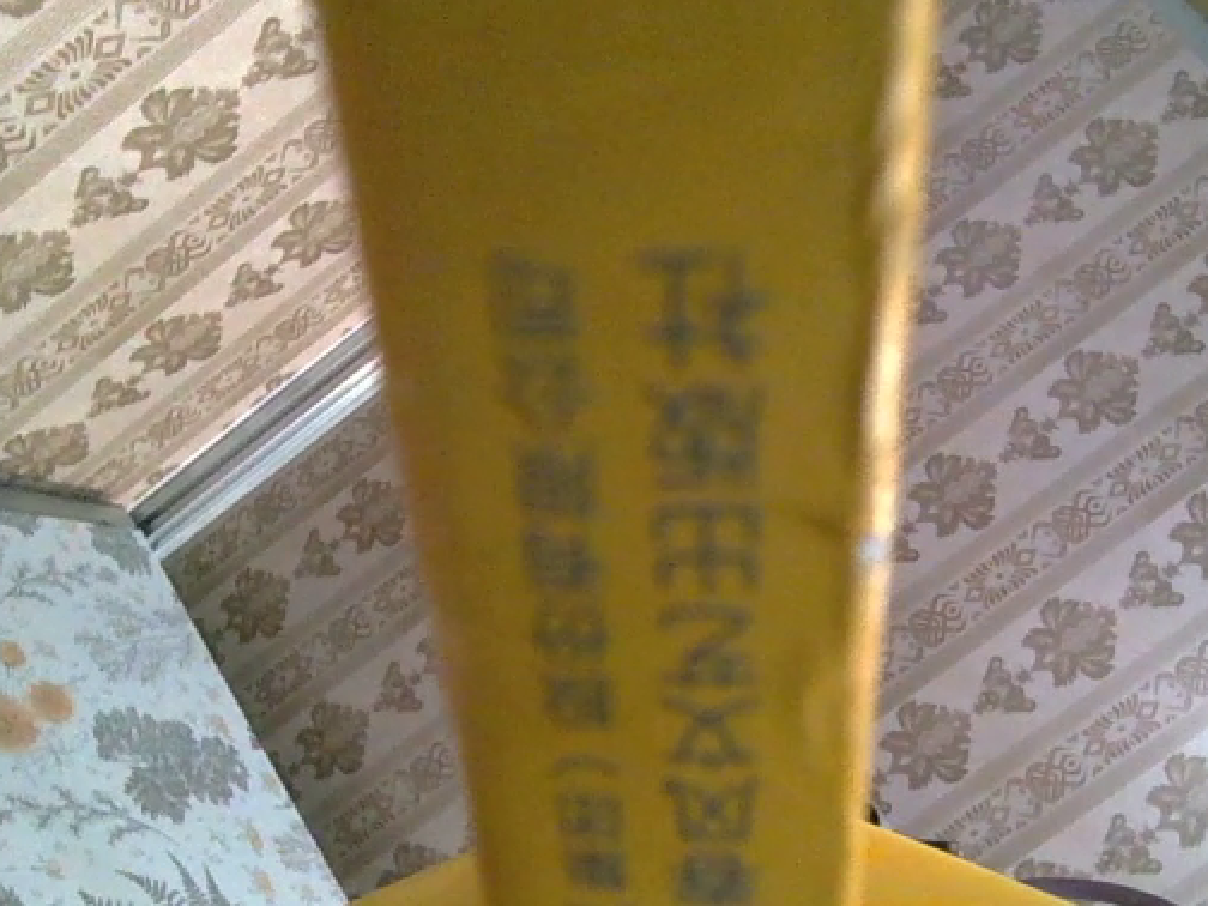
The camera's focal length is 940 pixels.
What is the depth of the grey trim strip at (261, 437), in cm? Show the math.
Actual size ≈ 5.3 cm
Opposite edges: (245, 417), (284, 466)
Size in pixels = sqrt((284 - 245)^2 + (466 - 417)^2) = 63 px
Distance = focal length * actual size / size in pixels = 940 * 5.3 / 63 = 79.1 cm
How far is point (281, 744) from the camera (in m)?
0.806
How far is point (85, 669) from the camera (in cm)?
62.7
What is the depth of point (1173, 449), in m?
0.708
